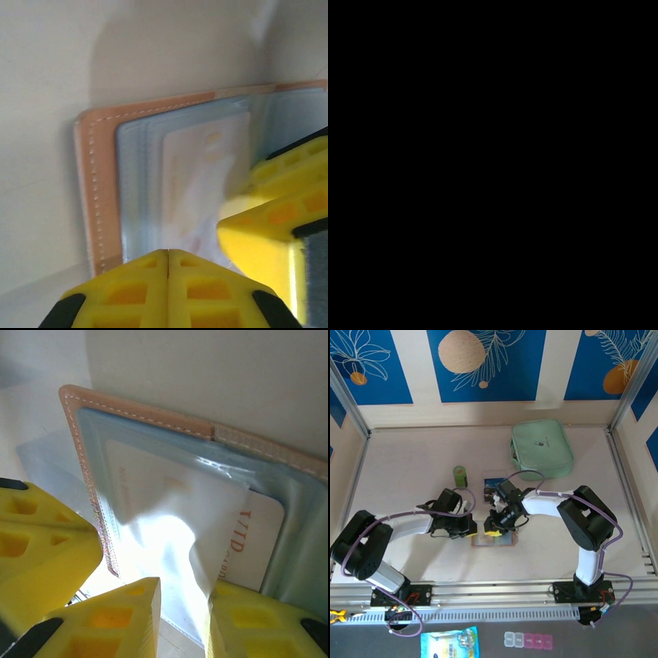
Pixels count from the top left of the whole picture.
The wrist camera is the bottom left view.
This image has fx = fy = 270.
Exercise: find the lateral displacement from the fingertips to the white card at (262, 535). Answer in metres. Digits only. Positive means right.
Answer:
0.020
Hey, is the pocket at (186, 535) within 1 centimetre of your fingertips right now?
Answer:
no
